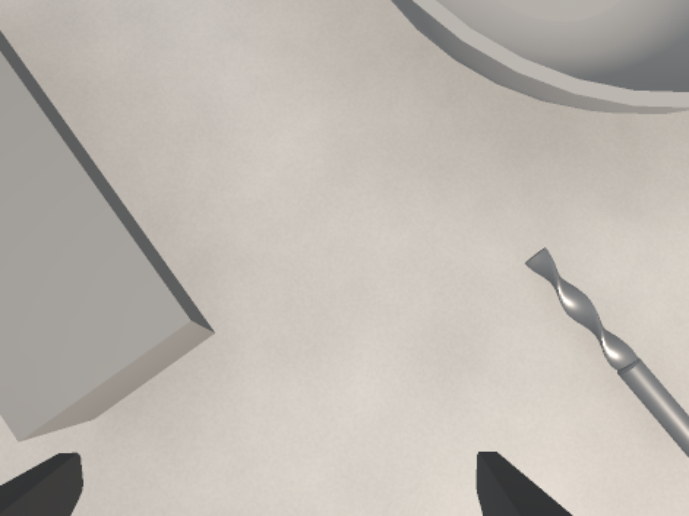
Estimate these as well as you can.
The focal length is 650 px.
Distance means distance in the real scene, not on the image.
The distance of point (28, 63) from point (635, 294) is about 6.2 inches.
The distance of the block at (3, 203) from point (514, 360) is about 4.4 inches.
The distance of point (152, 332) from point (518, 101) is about 4.3 inches.
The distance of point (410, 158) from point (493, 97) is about 1.1 inches.
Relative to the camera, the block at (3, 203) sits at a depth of 4.1 inches.
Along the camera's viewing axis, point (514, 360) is 6.0 inches out.
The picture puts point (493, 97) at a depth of 6.4 inches.
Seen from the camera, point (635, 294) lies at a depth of 6.3 inches.
